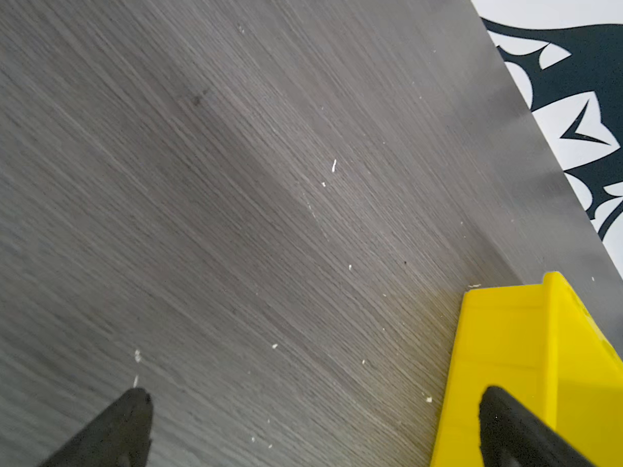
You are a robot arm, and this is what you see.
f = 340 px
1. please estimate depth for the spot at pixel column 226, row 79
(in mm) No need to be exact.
198 millimeters.
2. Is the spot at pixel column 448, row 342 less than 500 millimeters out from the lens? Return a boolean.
True
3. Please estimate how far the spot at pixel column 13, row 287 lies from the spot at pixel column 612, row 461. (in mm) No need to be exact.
426 millimeters.
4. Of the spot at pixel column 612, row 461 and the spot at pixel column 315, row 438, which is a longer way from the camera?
The spot at pixel column 612, row 461.
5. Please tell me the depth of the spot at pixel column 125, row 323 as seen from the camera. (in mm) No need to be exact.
144 millimeters.
